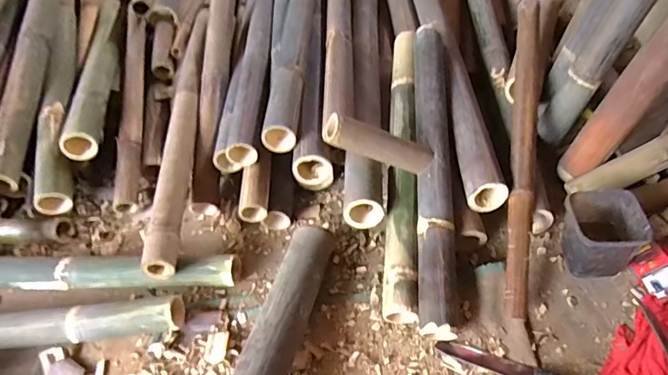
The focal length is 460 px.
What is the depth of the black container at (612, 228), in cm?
79.8
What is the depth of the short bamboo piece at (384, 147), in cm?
82.0
